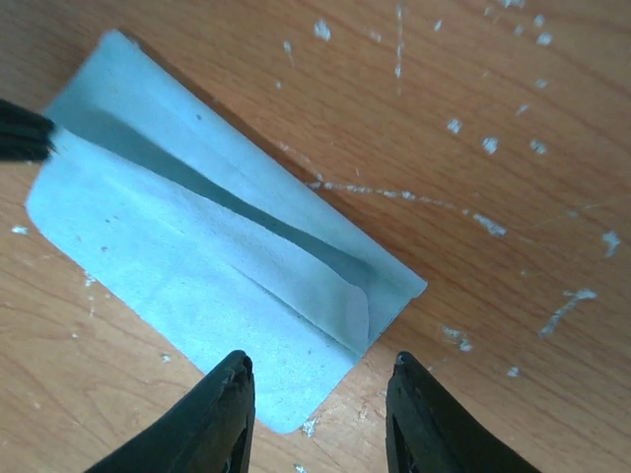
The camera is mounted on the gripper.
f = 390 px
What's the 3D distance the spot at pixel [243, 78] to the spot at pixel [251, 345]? 9.2 centimetres.
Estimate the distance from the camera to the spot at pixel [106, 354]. 14.6 centimetres.
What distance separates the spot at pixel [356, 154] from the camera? 12.5 centimetres.
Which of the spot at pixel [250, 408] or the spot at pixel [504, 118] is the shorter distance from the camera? The spot at pixel [250, 408].
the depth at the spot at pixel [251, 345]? 13.5 centimetres.
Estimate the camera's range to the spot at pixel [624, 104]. 11.0 centimetres.
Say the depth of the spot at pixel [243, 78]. 12.9 centimetres.
